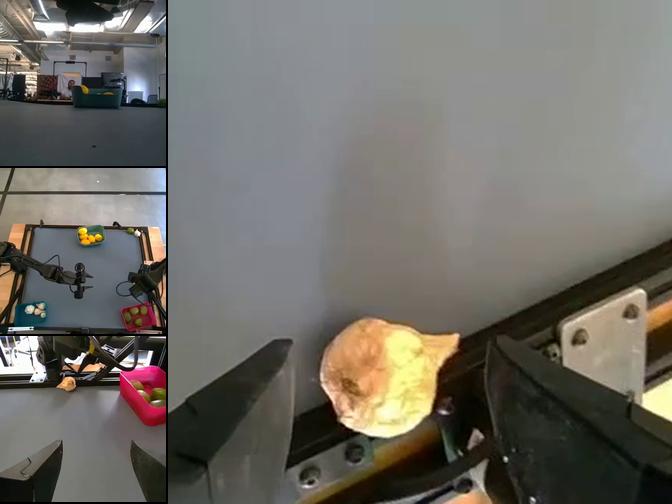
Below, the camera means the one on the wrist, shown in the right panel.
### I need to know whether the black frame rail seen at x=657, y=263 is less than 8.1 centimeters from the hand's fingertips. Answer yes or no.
No.

